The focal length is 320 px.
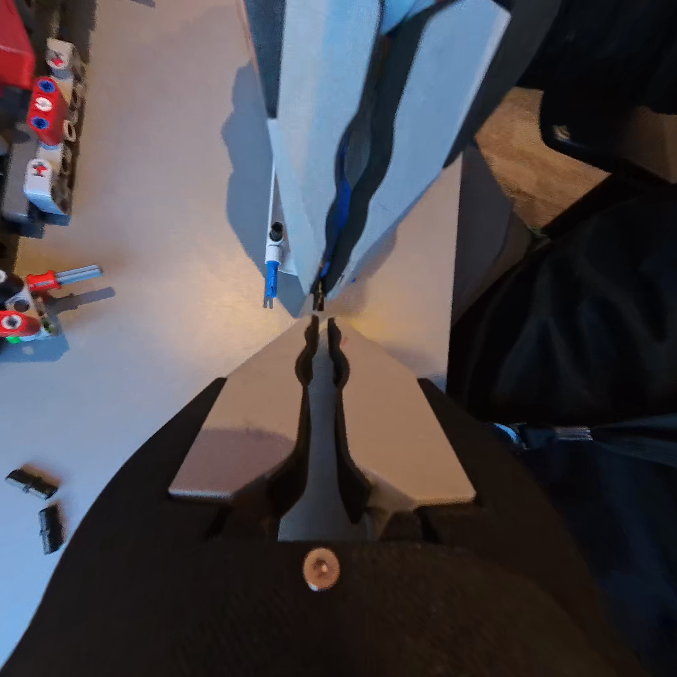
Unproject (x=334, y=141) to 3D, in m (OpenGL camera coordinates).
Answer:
(-0.002, 0.063, -0.103)

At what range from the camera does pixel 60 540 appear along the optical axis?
0.114m

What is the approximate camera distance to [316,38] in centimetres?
8.8

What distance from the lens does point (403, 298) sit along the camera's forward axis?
18.2cm

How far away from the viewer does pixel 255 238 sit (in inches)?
6.30

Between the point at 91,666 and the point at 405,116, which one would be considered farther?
the point at 405,116

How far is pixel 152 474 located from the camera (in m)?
0.065

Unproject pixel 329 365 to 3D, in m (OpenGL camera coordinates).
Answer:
(-0.005, -0.014, -0.162)

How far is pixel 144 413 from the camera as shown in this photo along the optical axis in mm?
132

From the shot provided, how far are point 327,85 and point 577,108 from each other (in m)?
0.309

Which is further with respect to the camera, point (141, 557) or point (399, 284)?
point (399, 284)

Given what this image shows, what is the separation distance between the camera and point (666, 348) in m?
0.160

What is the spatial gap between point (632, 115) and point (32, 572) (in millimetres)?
513

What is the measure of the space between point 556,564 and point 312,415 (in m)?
0.112

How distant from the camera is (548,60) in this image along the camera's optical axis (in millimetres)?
242

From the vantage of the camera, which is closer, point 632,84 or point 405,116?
point 405,116

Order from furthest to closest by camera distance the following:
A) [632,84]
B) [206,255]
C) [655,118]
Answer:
1. [655,118]
2. [632,84]
3. [206,255]

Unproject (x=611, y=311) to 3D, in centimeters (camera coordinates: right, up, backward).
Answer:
(14.8, 1.4, -18.0)

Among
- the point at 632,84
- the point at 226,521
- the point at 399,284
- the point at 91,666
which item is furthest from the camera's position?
the point at 632,84

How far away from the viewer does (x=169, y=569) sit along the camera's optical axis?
47mm

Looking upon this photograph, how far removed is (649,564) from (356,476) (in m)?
0.180

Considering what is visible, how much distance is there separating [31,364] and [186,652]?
136 millimetres

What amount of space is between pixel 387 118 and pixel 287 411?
0.096 m
